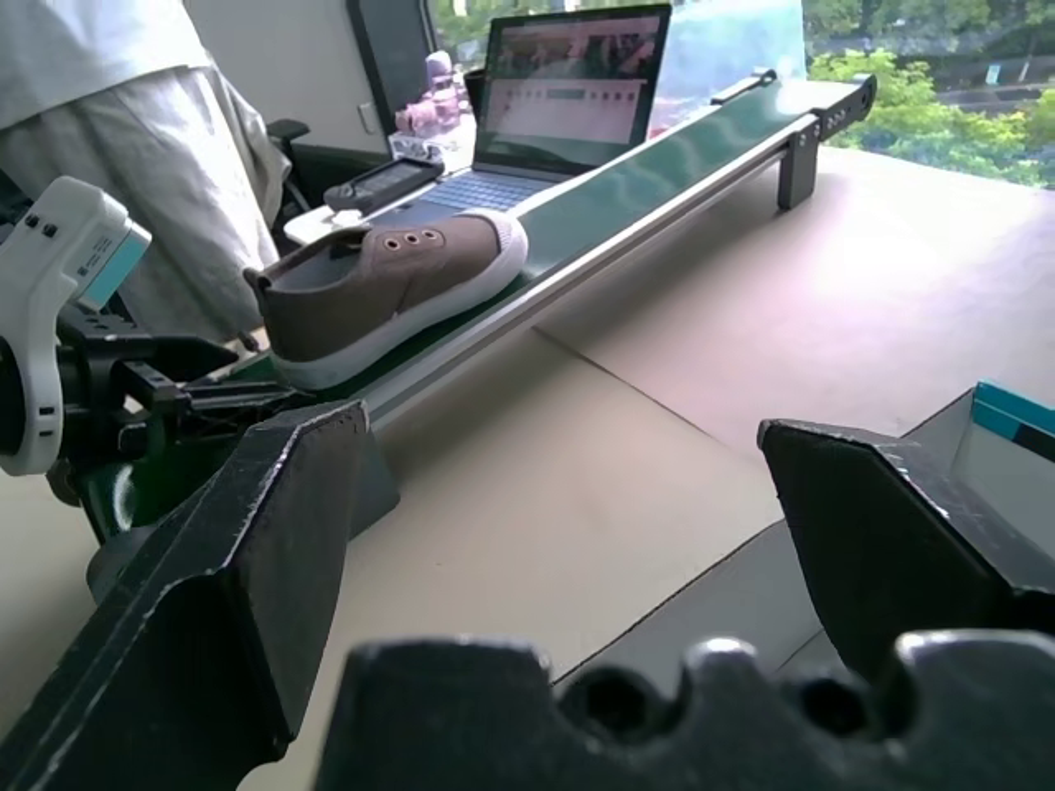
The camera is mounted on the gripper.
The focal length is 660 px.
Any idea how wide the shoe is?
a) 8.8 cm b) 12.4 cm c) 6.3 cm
c
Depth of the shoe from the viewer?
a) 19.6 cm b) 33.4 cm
b
